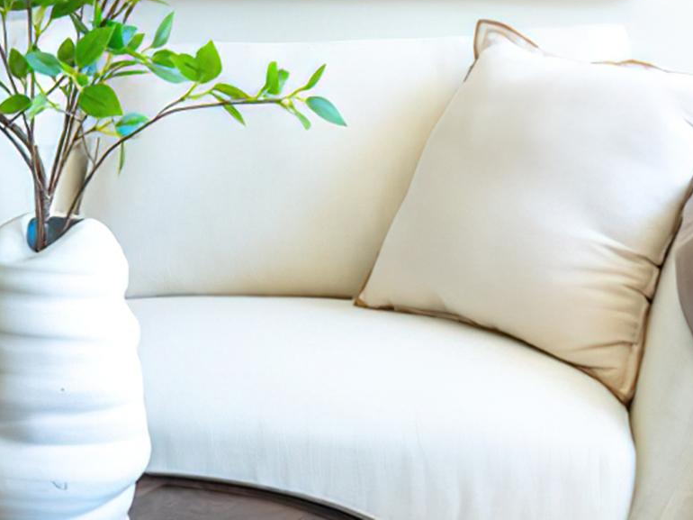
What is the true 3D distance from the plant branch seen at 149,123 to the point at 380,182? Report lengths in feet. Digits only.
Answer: 3.0
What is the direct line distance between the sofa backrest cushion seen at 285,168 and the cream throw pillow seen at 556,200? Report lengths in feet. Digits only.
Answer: 1.6
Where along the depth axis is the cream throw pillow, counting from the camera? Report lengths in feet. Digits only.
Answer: 6.5
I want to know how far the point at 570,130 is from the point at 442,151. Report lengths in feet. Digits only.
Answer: 0.7
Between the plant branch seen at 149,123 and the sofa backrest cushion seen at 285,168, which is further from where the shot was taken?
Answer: sofa backrest cushion
